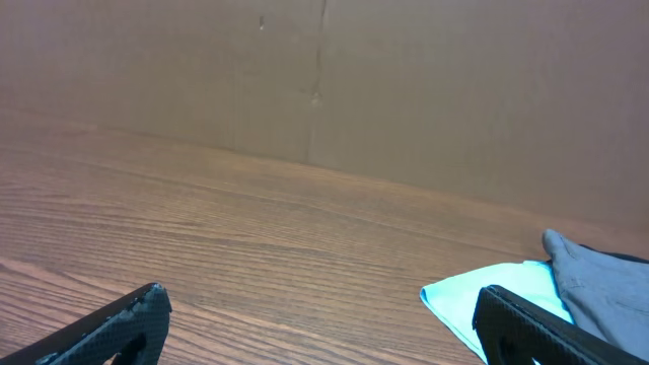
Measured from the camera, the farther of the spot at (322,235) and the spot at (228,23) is the spot at (228,23).
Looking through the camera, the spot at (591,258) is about 0.39 meters away.
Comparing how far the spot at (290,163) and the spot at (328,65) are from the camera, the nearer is the spot at (328,65).
